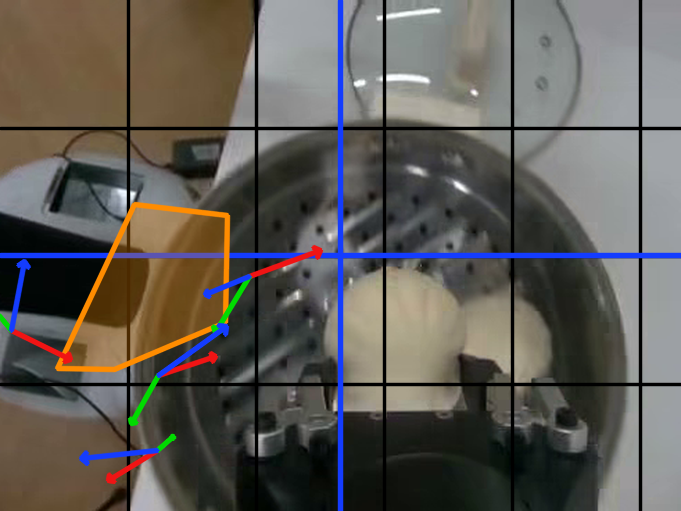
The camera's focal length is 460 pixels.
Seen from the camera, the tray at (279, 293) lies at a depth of 35.2cm.
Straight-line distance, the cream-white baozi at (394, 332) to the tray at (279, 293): 14.8cm.
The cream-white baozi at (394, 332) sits 22.3cm from the camera.
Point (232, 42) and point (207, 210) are 124.5cm apart.
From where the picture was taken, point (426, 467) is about 12.8cm away.
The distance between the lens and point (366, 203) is 36.1cm.
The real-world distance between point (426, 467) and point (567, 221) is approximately 21.9cm.
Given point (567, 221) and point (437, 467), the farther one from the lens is point (567, 221).
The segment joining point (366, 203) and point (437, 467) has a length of 25.4cm.
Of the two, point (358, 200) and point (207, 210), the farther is point (358, 200).
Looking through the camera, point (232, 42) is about 136.5cm away.
